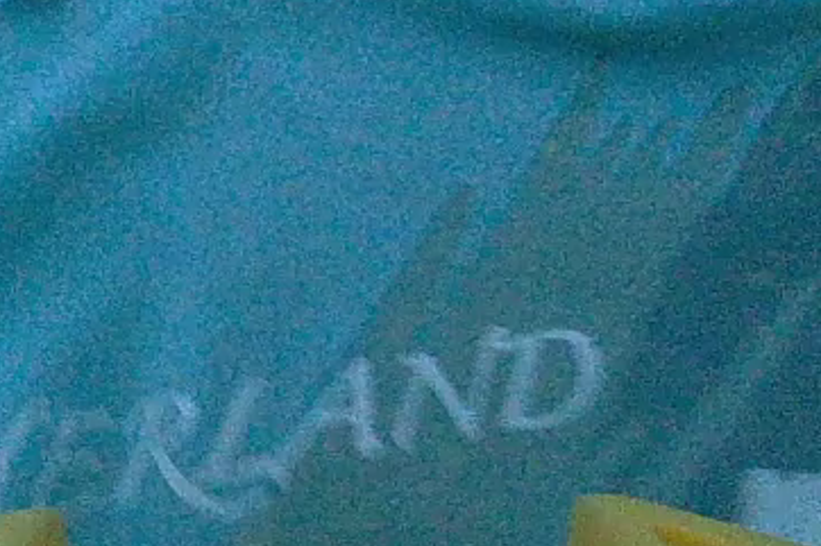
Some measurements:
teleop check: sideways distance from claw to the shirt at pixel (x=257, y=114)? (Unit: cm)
left 0.9
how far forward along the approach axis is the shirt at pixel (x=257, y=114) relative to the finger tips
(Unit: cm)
8.0
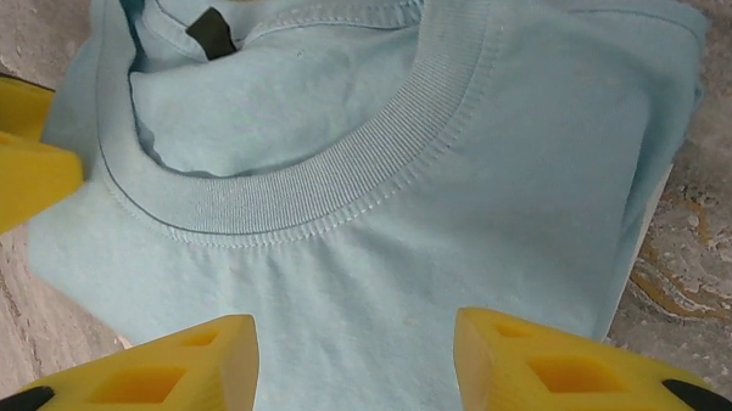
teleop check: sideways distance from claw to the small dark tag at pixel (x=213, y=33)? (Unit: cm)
left 4.7
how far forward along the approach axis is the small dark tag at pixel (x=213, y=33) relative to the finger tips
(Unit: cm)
9.5
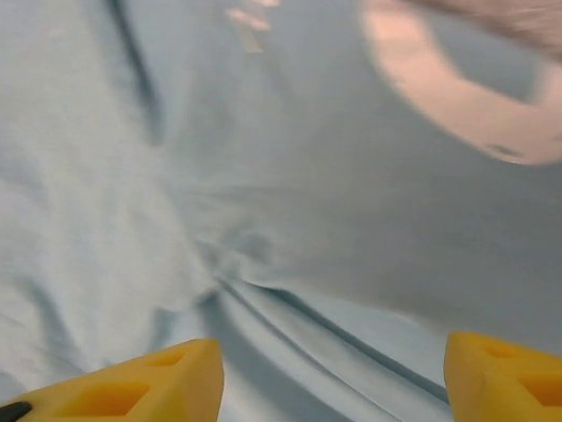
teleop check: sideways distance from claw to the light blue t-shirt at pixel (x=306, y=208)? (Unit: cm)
left 0.9
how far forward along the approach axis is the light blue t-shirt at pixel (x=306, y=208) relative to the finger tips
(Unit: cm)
7.3
